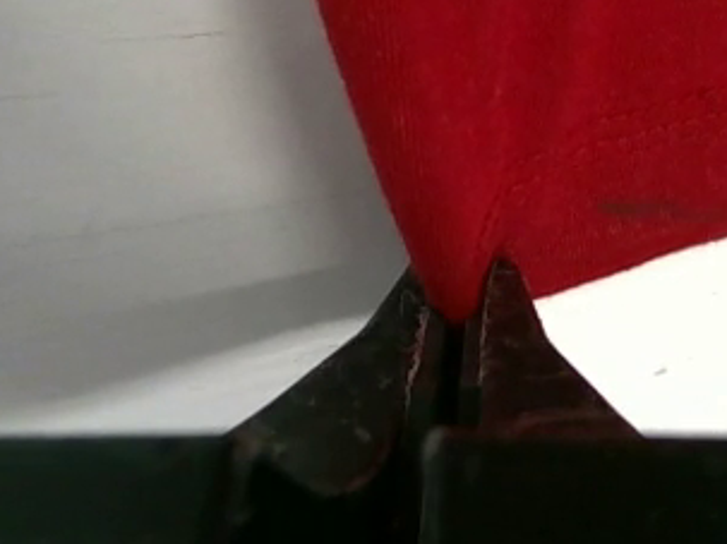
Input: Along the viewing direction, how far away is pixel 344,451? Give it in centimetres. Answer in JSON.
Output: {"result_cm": 7.8}
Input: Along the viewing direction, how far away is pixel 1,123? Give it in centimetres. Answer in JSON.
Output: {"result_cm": 12.1}
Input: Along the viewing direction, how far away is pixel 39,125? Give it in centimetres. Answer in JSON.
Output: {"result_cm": 12.2}
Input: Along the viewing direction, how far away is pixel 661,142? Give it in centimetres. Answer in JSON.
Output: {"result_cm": 14.4}
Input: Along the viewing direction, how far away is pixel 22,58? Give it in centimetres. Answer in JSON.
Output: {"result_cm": 11.6}
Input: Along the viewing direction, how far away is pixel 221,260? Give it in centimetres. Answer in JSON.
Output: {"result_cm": 14.3}
